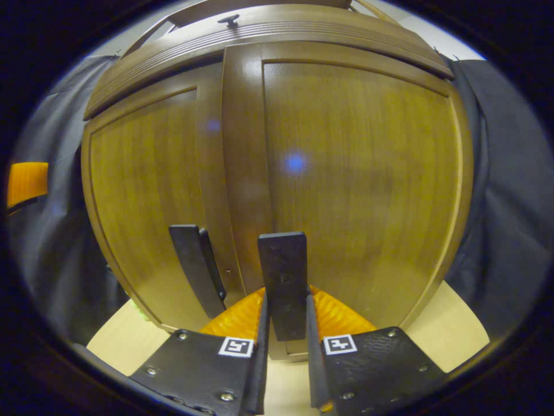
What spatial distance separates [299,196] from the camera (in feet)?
0.48

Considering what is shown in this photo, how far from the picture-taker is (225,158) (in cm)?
13.4

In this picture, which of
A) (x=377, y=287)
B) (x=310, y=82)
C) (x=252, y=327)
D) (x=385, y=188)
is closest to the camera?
(x=252, y=327)

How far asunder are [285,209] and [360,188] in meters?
0.07

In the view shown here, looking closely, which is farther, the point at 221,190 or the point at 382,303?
the point at 382,303

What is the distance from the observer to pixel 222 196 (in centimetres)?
14.4

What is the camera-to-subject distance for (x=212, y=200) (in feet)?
0.48

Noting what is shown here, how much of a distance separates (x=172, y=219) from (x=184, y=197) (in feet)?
0.11

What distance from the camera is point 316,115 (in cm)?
12.4

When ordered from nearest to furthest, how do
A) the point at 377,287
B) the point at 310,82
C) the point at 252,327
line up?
the point at 252,327 → the point at 310,82 → the point at 377,287

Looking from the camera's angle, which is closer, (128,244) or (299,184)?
(299,184)

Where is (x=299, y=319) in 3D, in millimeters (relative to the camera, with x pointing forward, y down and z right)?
(110, 90, 15)

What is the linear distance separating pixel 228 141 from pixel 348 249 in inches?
6.30

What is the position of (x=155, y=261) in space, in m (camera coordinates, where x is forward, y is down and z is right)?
(0.184, 0.073, -0.150)

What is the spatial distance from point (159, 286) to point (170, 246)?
0.326 ft

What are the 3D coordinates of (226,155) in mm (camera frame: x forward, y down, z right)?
(133, -45, -39)

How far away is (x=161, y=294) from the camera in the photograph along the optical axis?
21.1 centimetres

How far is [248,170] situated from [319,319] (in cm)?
12.2

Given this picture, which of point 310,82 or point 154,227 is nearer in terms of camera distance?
point 310,82

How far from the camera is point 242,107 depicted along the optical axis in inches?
4.75

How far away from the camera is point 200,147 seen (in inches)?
5.17

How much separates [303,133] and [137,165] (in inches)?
6.33

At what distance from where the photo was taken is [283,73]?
4.49 inches
